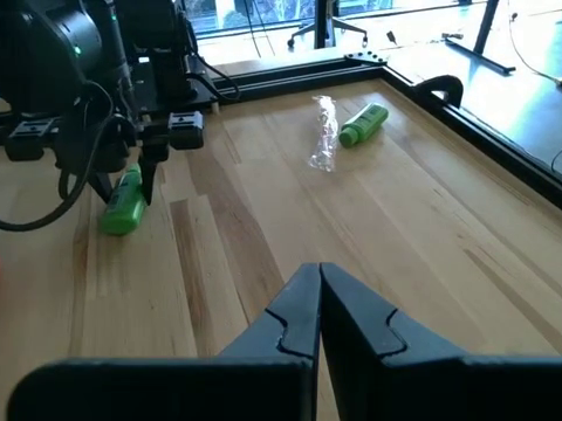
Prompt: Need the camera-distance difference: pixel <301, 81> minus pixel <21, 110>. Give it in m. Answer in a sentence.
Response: The offset in depth of pixel <301, 81> relative to pixel <21, 110> is 0.386 m.

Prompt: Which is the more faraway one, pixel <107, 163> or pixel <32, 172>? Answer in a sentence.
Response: Of pixel <107, 163> and pixel <32, 172>, the one with the larger depth is pixel <32, 172>.

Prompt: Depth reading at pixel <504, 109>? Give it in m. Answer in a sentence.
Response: The image puts pixel <504, 109> at a depth of 2.378 m.

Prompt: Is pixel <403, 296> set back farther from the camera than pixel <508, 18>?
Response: No

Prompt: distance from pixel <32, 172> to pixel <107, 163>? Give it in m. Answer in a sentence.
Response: The 3D distance between pixel <32, 172> and pixel <107, 163> comes to 0.247 m.

